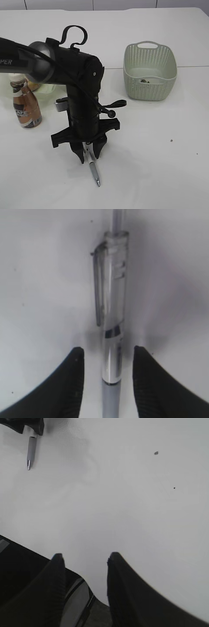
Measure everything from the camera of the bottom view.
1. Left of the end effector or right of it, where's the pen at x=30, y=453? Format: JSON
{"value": "left"}
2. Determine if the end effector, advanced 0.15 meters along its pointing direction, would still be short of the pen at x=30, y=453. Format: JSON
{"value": true}
